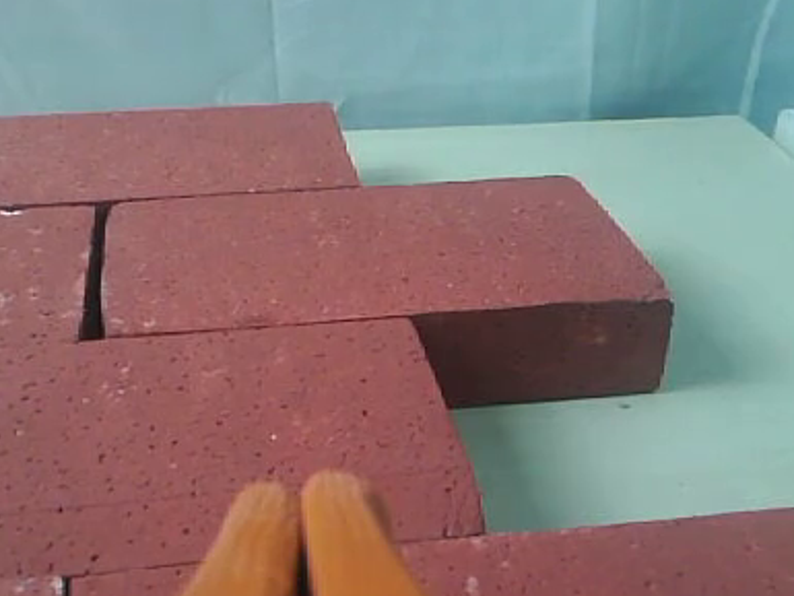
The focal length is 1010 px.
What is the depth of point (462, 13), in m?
0.67
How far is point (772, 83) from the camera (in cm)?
70.8
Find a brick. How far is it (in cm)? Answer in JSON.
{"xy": [531, 298], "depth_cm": 41.6}
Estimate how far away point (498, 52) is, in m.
0.69
